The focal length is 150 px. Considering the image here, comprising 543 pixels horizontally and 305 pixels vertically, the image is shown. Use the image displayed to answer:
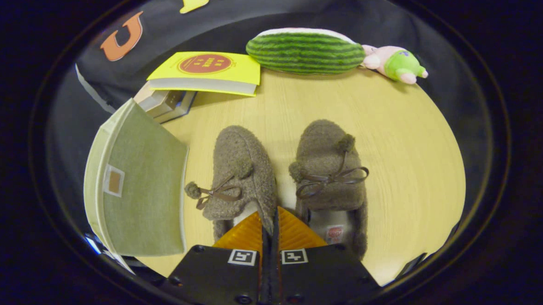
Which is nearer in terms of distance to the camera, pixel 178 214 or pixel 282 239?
pixel 282 239

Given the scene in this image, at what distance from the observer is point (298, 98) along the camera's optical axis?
294 millimetres

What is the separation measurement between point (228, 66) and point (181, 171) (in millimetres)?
297

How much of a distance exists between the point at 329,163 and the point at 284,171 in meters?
0.086

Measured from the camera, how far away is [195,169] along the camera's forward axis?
253 mm

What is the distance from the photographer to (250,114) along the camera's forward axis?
29.5 centimetres

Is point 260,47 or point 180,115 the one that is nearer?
point 260,47

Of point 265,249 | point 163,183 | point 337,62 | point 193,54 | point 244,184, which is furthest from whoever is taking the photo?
point 193,54

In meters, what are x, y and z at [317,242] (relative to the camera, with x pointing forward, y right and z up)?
(0.079, 0.031, -0.071)

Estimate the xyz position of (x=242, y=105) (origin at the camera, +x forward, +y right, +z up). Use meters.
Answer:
(0.314, -0.065, 0.120)

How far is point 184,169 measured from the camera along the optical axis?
25.7 centimetres

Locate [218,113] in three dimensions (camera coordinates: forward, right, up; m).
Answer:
(0.319, -0.123, 0.104)

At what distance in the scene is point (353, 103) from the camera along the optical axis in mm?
264

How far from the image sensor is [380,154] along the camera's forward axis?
20.1 centimetres

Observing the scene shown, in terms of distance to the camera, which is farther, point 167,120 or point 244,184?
point 167,120

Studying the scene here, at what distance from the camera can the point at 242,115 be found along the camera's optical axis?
0.299 m

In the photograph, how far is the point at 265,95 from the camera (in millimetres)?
319

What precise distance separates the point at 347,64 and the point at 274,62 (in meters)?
0.177

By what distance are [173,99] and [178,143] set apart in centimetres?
16.6

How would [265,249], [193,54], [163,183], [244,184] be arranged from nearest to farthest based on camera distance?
[265,249], [244,184], [163,183], [193,54]

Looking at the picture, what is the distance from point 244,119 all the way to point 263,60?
0.633 feet

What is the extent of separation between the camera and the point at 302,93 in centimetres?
30.2

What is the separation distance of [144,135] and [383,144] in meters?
0.396
